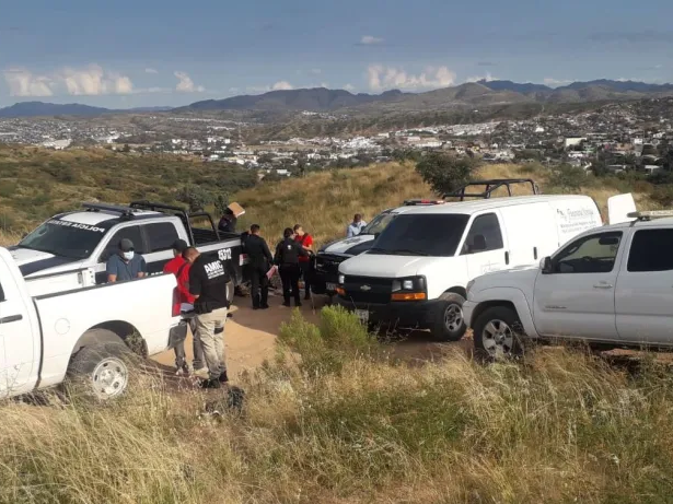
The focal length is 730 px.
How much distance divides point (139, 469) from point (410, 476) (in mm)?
1750

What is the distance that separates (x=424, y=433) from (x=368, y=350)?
2.83 metres

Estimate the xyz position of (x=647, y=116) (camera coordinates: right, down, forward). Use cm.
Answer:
(2744, -1199, 6502)

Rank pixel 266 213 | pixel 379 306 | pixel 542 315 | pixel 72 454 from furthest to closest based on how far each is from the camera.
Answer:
pixel 266 213 > pixel 379 306 > pixel 542 315 > pixel 72 454

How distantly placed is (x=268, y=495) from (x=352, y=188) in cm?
2554

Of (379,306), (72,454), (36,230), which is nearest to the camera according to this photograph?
(72,454)

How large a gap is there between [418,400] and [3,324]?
367 centimetres

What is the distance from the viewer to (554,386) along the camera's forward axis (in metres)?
6.00

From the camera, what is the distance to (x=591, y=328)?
7683mm

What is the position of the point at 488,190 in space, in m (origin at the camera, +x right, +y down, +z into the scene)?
(2.87, -1.16, 13.83)

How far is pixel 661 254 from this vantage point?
7194 millimetres

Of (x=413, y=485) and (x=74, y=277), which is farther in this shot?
(x=74, y=277)

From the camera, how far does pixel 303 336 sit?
794 centimetres

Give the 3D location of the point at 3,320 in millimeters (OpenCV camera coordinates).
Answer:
(-2929, 607, 6315)

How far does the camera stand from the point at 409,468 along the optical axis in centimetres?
488

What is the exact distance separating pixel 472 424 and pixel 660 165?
32796mm

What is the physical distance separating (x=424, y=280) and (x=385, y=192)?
18958 mm

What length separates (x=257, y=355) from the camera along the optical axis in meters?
9.72

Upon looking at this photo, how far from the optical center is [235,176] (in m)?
50.4

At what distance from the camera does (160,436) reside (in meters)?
5.13

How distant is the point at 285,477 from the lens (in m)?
4.80

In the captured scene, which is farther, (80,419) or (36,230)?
(36,230)

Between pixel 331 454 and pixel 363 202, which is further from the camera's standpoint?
pixel 363 202
